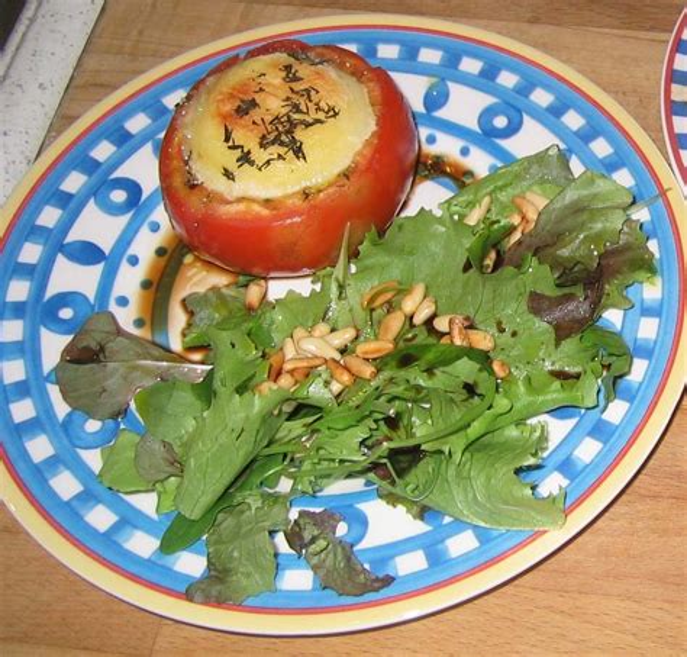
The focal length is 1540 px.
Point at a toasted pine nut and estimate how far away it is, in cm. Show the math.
Location: (303, 363)
Endpoints: (281, 369), (323, 360)
Apparent size = √((323 - 281)² + (369 - 360)²) = 43 px
True size ≈ 1.5 cm
Distance = focal length · true size / apparent size = 1540 · 1.5 / 43 = 53.7 cm
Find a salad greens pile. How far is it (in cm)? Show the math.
Location: (387, 414)
Endpoints: (122, 492), (648, 261)
Apparent size = √((648 - 122)² + (492 - 261)²) = 574 px
True size ≈ 19.5 cm
Distance = focal length · true size / apparent size = 1540 · 19.5 / 574 = 52.3 cm
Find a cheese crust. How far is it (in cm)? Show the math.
Location: (274, 126)
Endpoints: (183, 147), (371, 106)
Apparent size = √((371 - 183)² + (147 - 106)²) = 192 px
True size ≈ 7.1 cm
Distance = focal length · true size / apparent size = 1540 · 7.1 / 192 = 56.9 cm
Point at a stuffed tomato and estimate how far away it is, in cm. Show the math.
Location: (287, 157)
Endpoints: (168, 212), (406, 105)
Apparent size = √((406 - 168)² + (212 - 105)²) = 261 px
True size ≈ 9.7 cm
Distance = focal length · true size / apparent size = 1540 · 9.7 / 261 = 57.2 cm
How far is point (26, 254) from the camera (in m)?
0.603
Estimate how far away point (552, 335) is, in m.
0.520
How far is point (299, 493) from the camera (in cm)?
52.5
